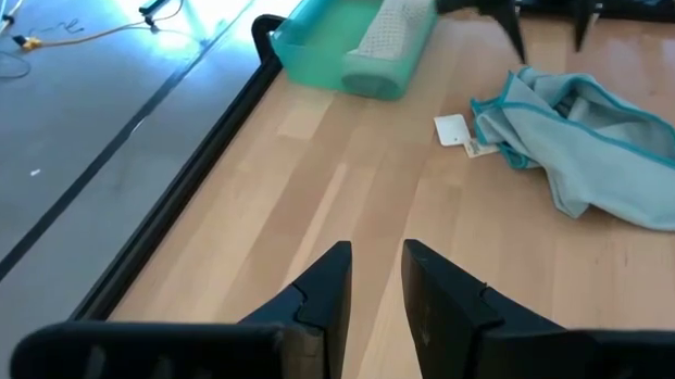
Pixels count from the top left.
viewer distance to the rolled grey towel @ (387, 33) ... 47.1 cm.
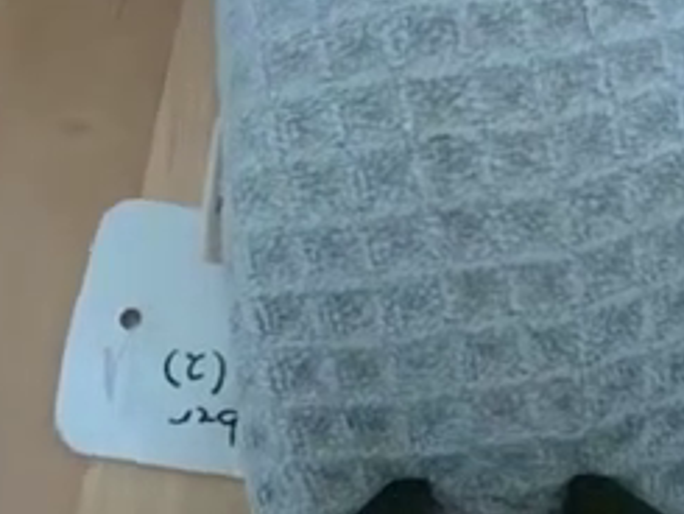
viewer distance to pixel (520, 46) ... 10.6 cm.
